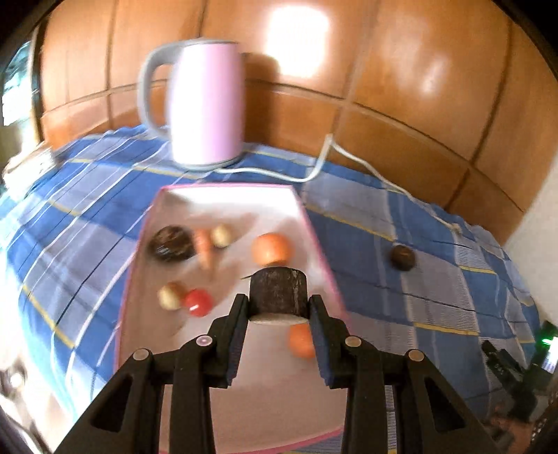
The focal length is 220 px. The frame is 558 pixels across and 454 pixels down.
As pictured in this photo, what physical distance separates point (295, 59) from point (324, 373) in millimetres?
529

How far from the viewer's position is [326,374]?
0.216ft

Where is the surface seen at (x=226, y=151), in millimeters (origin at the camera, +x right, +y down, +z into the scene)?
(-92, -166, 358)

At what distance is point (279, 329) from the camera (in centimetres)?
18.5

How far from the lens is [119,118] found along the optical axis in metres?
0.503

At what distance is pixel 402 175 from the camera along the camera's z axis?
1.530 feet

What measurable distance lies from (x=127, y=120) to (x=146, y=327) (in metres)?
0.721

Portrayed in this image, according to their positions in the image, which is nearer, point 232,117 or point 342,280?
point 342,280

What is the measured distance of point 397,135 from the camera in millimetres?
405

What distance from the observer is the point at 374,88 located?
34.5 centimetres

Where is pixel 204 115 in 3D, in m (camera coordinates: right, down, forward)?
(-0.120, -0.210, 0.294)

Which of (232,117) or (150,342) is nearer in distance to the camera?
(150,342)

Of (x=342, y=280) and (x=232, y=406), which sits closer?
(x=232, y=406)

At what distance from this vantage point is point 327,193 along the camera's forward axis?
378mm

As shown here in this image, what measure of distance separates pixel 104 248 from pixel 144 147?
0.340 m

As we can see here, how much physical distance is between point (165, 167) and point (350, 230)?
1.166 feet

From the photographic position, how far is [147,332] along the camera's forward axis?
0.515ft

